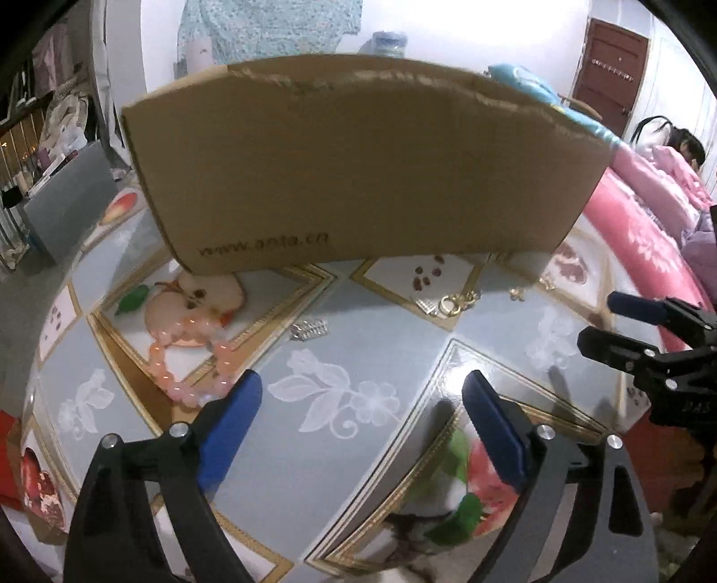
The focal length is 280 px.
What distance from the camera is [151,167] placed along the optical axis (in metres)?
0.089

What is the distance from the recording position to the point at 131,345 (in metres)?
0.121

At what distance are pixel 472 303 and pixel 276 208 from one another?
12.5cm

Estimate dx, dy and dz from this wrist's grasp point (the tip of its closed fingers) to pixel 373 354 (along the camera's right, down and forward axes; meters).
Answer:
(0.007, -0.009, 0.004)

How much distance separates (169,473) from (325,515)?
6.8 cm

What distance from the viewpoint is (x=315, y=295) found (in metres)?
0.153

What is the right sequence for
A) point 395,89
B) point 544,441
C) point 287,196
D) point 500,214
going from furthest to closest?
point 500,214 > point 287,196 > point 395,89 > point 544,441

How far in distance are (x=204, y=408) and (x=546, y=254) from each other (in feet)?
0.855

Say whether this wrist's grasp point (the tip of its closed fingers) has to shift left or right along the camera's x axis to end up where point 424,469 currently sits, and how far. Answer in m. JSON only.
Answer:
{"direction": "right", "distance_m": 0.029}

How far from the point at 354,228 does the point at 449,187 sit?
0.058m

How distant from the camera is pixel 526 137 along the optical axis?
108 mm

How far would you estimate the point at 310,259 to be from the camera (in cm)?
16.3

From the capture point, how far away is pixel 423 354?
0.447 ft

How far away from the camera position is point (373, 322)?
0.145 m

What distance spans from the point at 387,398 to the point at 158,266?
175 mm

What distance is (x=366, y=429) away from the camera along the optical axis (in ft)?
0.368

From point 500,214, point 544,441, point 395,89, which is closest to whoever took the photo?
point 544,441

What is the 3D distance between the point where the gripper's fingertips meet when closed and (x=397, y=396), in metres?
0.022

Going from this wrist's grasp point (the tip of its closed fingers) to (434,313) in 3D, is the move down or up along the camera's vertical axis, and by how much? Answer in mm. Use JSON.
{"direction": "up", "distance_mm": 29}

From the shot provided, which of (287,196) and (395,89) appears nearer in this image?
(395,89)

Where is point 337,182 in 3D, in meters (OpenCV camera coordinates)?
(-0.010, -0.057, 0.123)

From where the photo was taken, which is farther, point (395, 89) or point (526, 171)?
point (526, 171)

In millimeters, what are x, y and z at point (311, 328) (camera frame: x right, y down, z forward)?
(-25, 13, 140)

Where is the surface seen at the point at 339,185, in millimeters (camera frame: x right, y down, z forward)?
(-9, -56, 124)

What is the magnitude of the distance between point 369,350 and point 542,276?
153 mm

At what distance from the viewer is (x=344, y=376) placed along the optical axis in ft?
0.414
